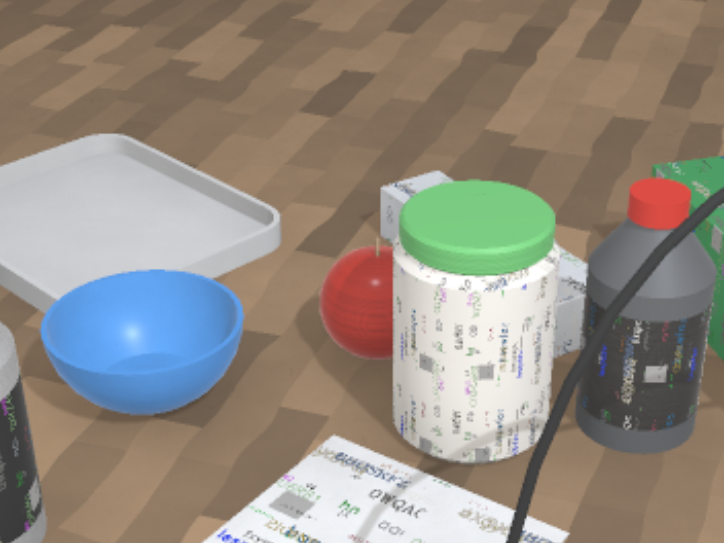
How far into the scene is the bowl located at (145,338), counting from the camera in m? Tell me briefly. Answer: Around 0.802 metres.
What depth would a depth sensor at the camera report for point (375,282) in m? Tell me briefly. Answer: Depth: 0.764 metres.
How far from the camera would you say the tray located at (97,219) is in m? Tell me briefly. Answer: Close to 0.949 metres.
